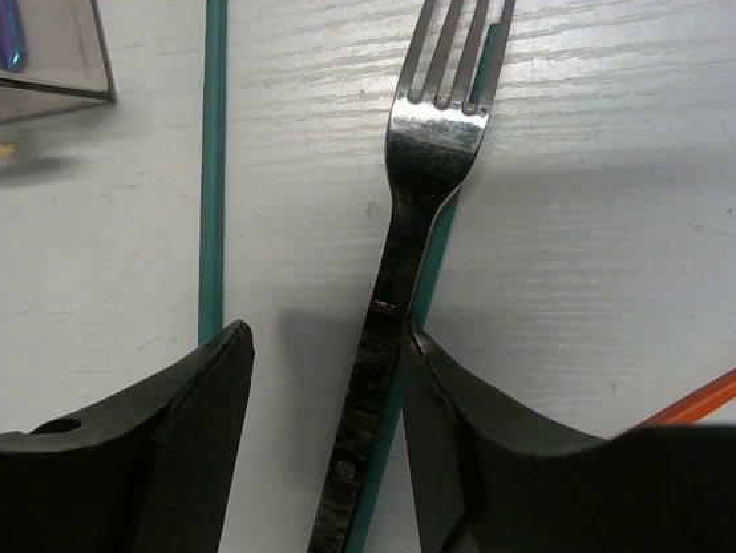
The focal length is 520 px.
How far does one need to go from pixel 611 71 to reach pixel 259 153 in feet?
0.336

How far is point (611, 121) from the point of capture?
144 millimetres

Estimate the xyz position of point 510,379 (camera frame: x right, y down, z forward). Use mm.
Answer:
(44, 32, 164)

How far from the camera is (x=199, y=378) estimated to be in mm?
99

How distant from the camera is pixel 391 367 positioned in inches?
6.42

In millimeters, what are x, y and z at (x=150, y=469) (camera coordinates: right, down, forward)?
(-31, 27, 71)

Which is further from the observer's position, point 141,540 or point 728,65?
point 728,65

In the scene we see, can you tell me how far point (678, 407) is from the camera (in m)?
0.156

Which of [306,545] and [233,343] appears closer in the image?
[233,343]

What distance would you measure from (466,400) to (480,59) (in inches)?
3.86

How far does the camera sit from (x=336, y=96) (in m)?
0.153

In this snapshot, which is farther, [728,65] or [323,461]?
[323,461]

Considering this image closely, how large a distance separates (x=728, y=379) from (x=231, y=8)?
0.181m

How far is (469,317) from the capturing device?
0.161 metres

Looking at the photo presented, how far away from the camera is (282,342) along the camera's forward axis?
17.3 cm

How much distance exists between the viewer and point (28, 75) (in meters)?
0.164

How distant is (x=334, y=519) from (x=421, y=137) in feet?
0.425

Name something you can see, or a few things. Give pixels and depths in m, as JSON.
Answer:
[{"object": "green chopstick", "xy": [433, 261], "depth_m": 0.158}, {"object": "fork", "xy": [433, 150], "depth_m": 0.136}]
